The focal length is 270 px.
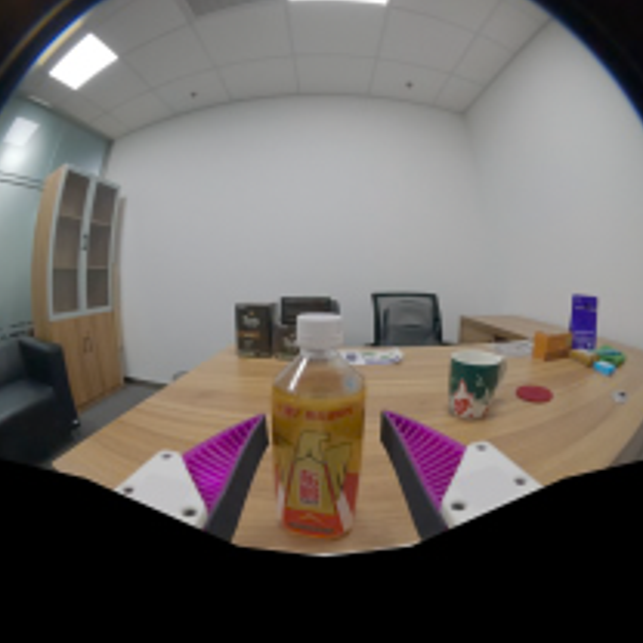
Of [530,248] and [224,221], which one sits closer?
[530,248]

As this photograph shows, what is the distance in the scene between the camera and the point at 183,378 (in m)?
0.536

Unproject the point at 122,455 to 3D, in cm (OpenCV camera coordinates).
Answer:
(-24.8, 17.1, 23.0)

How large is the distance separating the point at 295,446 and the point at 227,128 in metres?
2.395

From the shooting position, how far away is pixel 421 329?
4.691 ft

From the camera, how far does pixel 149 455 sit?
25.0 cm

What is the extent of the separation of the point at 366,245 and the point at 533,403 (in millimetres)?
1636

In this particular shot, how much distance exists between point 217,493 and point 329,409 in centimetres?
7.7

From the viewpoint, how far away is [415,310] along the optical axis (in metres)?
1.464

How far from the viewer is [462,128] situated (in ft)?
5.579

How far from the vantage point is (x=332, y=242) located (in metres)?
1.839

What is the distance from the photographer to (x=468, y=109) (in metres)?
1.556

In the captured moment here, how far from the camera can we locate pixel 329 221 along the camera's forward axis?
181.8 cm

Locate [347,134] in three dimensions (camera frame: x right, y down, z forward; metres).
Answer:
(0.199, -1.448, 1.723)

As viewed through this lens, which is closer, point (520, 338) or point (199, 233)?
point (520, 338)

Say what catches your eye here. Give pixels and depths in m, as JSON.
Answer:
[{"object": "wooden bench", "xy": [171, 418], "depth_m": 0.355}, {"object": "bottle", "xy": [319, 437], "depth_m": 0.141}, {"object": "cup", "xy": [477, 384], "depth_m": 0.338}]

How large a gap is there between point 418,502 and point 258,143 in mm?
2252
